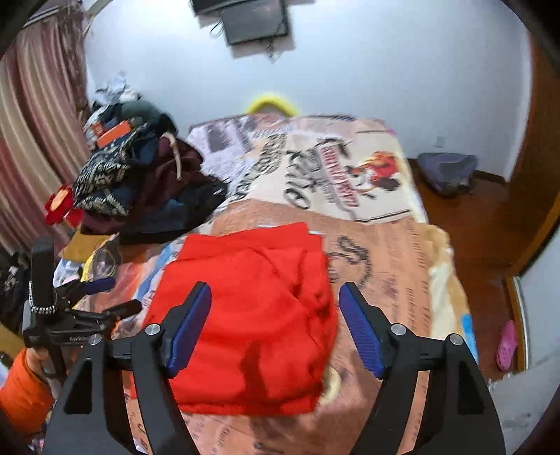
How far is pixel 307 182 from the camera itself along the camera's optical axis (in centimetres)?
49.2

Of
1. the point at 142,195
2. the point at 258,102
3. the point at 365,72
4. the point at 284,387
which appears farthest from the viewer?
the point at 258,102

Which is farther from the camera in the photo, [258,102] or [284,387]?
[258,102]

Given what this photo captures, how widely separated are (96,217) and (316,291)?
0.432 m

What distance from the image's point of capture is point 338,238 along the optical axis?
38.5 centimetres

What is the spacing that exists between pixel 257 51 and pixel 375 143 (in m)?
1.040

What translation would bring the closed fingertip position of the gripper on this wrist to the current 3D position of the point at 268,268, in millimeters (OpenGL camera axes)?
(-6, -8, -124)

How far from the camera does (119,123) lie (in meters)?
1.124

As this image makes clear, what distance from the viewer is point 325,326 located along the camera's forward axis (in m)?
0.218

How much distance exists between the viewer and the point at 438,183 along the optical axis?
1.011m

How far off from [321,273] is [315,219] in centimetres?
17.1

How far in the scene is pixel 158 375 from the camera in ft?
0.170

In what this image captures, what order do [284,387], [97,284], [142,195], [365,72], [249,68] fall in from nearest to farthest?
[284,387] < [97,284] < [142,195] < [365,72] < [249,68]

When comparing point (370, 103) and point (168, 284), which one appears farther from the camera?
point (370, 103)

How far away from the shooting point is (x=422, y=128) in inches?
43.86

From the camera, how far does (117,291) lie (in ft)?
1.237

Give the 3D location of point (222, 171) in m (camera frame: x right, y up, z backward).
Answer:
(-0.153, 0.180, -0.615)

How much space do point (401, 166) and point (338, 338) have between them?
0.547 metres

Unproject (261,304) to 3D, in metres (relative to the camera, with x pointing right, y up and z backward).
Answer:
(-0.012, -0.075, -0.214)

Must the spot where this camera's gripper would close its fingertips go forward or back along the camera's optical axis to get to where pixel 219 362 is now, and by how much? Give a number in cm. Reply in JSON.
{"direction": "forward", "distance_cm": 4.5}

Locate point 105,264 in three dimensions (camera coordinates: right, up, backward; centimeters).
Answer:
(-41.4, -8.1, -40.8)

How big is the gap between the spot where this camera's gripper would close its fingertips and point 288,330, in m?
0.085

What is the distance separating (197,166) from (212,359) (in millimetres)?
380

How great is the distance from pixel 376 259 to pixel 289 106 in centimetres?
131.3

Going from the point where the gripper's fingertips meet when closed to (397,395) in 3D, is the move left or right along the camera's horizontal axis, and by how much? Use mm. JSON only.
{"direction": "right", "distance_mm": 36}

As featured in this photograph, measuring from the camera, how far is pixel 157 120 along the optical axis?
34.5cm
